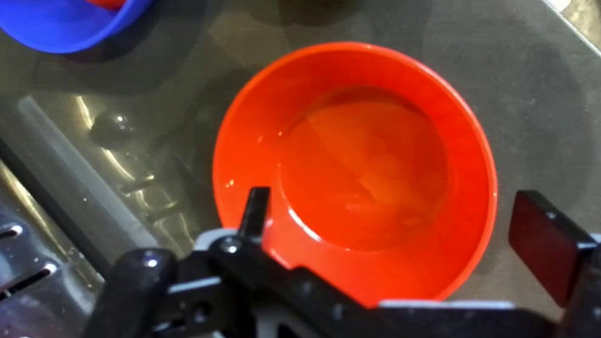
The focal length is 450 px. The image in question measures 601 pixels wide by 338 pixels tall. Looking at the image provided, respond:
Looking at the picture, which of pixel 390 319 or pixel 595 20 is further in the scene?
pixel 595 20

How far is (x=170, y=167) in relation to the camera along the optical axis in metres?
0.303

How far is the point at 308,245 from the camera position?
270 mm

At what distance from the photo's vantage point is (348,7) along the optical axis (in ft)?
0.782

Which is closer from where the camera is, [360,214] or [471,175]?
[471,175]

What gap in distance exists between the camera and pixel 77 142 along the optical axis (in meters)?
0.327

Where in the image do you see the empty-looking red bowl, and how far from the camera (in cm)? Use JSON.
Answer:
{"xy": [360, 171], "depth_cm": 25.5}

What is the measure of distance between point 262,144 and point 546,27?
15.6cm

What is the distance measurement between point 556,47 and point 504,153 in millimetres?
56

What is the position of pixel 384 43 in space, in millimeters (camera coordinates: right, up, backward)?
(45, 67, -237)

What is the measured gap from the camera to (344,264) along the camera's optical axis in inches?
10.31

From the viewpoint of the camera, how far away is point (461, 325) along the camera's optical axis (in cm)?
9.1

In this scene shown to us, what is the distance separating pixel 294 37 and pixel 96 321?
196 mm

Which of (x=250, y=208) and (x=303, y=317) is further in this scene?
(x=250, y=208)

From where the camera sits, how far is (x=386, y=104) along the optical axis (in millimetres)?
240

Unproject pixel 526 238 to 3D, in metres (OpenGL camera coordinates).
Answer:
(0.077, -0.023, -0.151)

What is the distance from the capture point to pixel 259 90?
0.225 m

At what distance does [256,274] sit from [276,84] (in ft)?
0.452
